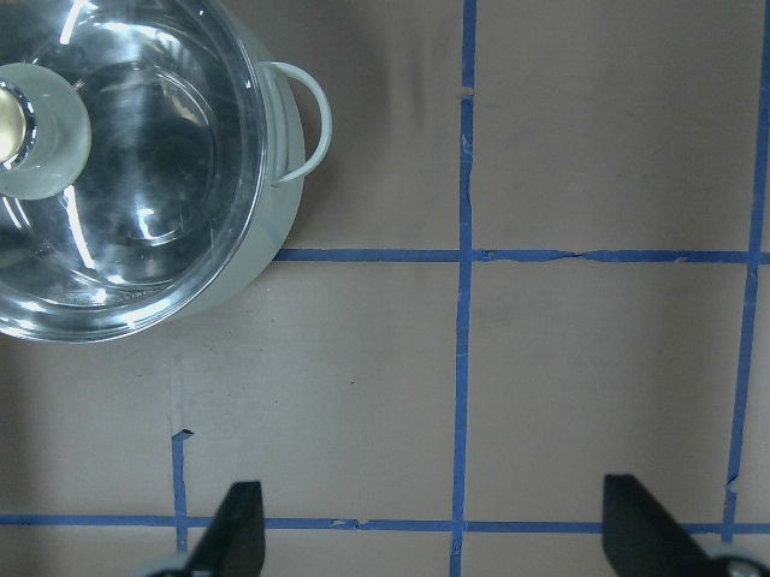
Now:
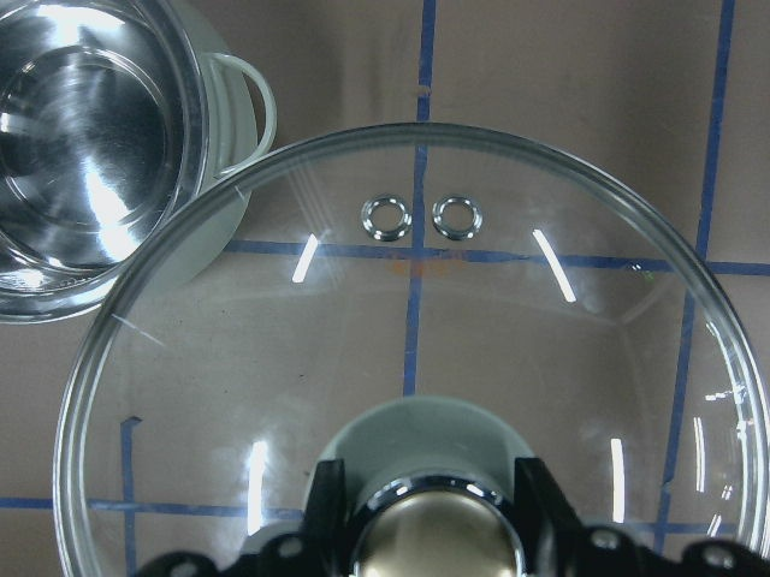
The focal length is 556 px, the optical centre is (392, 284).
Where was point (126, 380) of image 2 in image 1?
[180, 393]
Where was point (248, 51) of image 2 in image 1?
[291, 61]
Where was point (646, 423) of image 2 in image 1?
[707, 419]
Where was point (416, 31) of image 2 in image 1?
[458, 34]
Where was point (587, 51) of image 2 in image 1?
[631, 44]
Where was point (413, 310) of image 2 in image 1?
[464, 313]
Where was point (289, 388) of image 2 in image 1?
[342, 396]
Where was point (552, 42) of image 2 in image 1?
[595, 37]
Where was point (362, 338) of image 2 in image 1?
[413, 342]
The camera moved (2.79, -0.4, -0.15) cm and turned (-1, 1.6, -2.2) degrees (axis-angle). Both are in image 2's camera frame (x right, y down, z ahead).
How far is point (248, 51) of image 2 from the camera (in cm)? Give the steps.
Match in image 1: (291, 61)
Lens distortion: small
Corrected for the turn = (291, 61) rotated by (1, -1.6, 2.2) degrees = (283, 44)
Disparity in x = 283 − 248 = 35 px
Pixels from centre = 283 − 392 = -109 px
Depth = (focal length × move right − pixels from centre × move ahead) ÷ disparity = (556 × 2.79 − (-109) × (-0.15)) ÷ 35 = (1551.24 − 16.35) ÷ 35 = 1534.89 ÷ 35 = 43.9 cm
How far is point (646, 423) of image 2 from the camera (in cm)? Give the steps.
Match in image 1: (707, 419)
Lens distortion: small
Corrected for the turn = (707, 419) rotated by (1, -1.6, 2.2) degrees = (680, 418)
Disparity in x = 680 − 646 = 34 px
Pixels from centre = 680 − 392 = 288 px
Depth = (focal length × move right − pixels from centre × move ahead) ÷ disparity = (556 × 2.79 − 288 × (-0.15)) ÷ 34 = (1551.24 − (-43.2)) ÷ 34 = 1594.44 ÷ 34 = 46.9 cm
